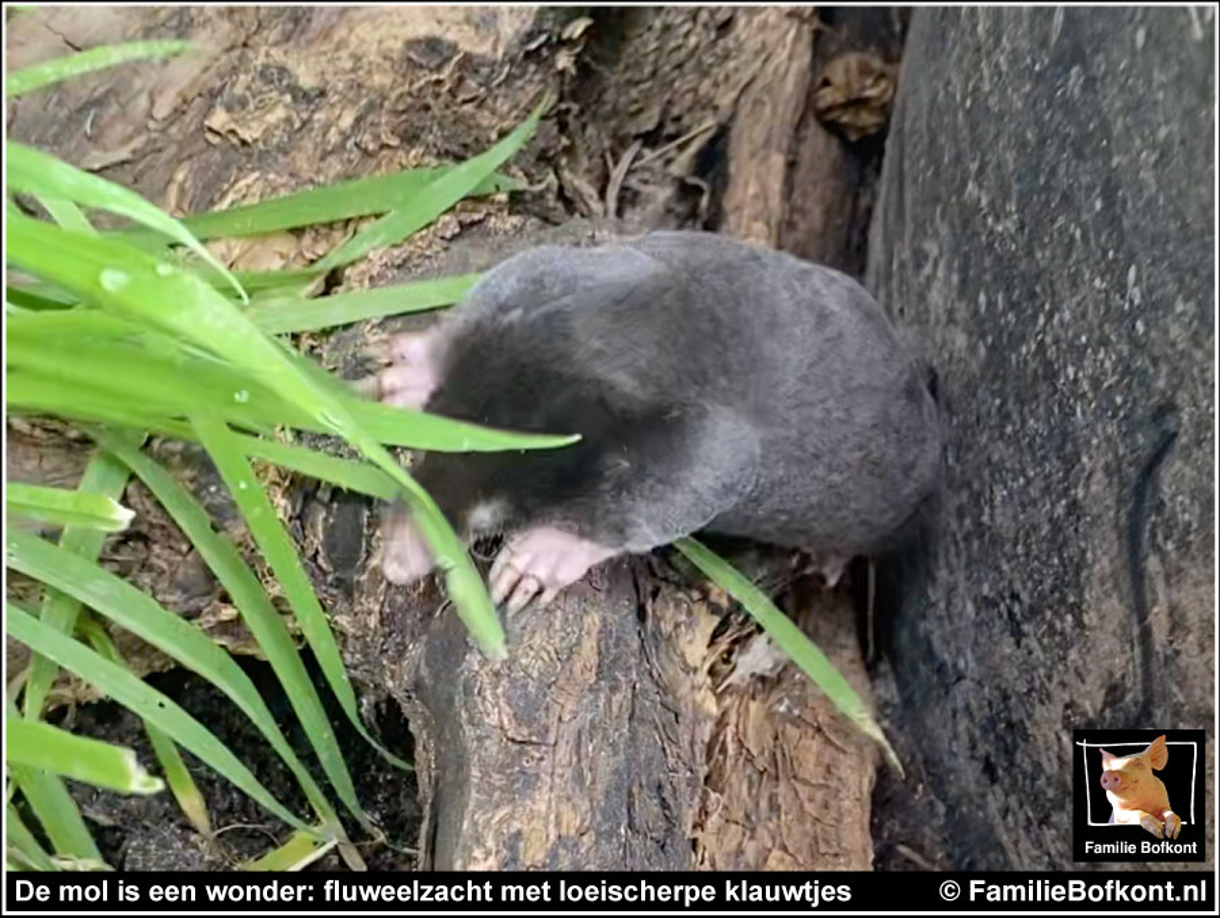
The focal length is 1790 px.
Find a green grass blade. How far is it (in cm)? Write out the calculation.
Pixel: (248, 354)
Endpoints: (12, 216), (504, 651)
Apparent size = sqrt((504 - 12)^2 + (651 - 216)^2) = 657 px
True size ≈ 11.5 cm
Depth = focal length * true size / apparent size = 1790 * 11.5 / 657 = 31.3 cm
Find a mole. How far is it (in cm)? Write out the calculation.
Pixel: (663, 410)
Endpoints: (387, 402), (931, 397)
Apparent size = sqrt((931 - 387)^2 + (402 - 397)^2) = 544 px
True size ≈ 12.2 cm
Depth = focal length * true size / apparent size = 1790 * 12.2 / 544 = 40.1 cm
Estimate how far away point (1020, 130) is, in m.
0.406
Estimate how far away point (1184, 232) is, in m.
0.345
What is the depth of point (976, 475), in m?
0.429
